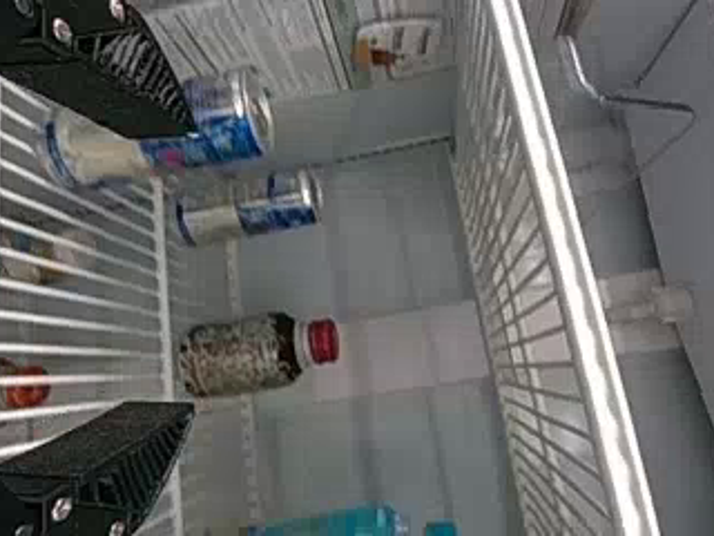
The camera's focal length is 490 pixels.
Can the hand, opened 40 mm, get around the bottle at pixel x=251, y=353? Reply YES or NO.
NO.

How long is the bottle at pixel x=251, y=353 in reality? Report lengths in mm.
131 mm.

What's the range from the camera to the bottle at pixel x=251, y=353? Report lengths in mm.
390 mm.

